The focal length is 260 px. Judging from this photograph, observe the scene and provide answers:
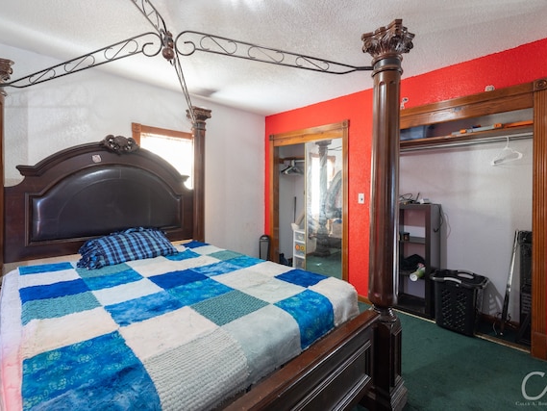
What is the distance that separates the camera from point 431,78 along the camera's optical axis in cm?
259

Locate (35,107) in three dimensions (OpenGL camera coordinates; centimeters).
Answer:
(-214, 88, -243)

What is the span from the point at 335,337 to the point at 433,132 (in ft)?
8.20

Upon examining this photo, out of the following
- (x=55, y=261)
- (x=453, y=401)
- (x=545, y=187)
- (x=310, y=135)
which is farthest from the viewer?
(x=310, y=135)

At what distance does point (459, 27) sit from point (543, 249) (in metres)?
1.79

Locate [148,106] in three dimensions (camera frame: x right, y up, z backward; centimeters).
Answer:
(-143, 114, -307)

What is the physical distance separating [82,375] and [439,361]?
2354 millimetres

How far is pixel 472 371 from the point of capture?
6.29ft

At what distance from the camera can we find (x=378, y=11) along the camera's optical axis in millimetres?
1756

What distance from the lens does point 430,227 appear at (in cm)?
276

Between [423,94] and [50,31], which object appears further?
[423,94]

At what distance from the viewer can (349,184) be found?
3261 mm

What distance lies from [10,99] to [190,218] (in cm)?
186

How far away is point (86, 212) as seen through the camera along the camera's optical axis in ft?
8.06

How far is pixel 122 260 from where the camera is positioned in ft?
7.25

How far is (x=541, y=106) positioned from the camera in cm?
197

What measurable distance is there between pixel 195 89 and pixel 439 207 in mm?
3169

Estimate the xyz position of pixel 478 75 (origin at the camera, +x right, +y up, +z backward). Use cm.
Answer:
(183, 116, -231)

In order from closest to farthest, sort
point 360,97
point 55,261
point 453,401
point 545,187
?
point 453,401, point 545,187, point 55,261, point 360,97

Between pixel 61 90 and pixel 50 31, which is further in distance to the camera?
pixel 61 90

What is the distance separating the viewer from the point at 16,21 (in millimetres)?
1960

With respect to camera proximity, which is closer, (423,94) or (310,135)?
(423,94)

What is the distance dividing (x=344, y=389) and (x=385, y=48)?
67.7 inches
